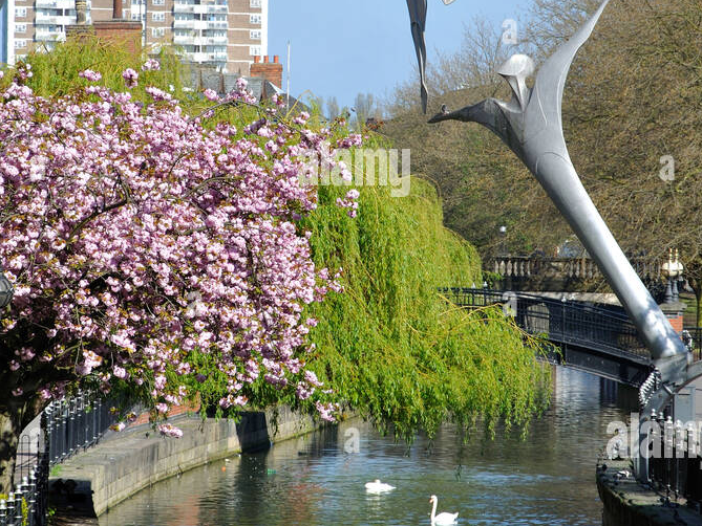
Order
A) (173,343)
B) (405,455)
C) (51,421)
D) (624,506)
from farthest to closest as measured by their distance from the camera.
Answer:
1. (405,455)
2. (51,421)
3. (624,506)
4. (173,343)

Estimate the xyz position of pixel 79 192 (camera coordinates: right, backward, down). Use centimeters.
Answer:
(-318, -1843, -83)

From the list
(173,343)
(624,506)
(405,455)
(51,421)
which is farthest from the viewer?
(405,455)

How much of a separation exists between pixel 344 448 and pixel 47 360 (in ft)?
61.1

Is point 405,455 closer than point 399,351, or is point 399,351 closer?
point 399,351

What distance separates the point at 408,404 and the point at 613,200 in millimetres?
16419

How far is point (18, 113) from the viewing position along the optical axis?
19.3 meters

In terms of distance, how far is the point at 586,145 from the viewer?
43258 millimetres

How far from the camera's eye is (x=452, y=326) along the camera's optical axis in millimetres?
28056

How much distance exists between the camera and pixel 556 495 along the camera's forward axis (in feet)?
99.5

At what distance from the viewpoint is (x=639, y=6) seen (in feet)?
140

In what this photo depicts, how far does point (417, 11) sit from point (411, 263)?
4.36 meters

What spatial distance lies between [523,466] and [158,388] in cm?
1557

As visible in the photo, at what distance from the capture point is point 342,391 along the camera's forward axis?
82.9 ft

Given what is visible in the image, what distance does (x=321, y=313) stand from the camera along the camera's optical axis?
25.6 m

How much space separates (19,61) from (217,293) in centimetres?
744

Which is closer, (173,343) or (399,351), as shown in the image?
(173,343)

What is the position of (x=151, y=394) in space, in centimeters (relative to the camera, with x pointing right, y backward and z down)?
(-266, -2105, 175)

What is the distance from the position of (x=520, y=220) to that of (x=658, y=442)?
2274 centimetres

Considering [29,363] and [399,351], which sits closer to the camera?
[29,363]

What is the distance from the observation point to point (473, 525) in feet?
88.3

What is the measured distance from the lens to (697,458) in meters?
22.2

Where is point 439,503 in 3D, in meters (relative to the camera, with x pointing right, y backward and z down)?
(1.62, -29.09, 4.43)
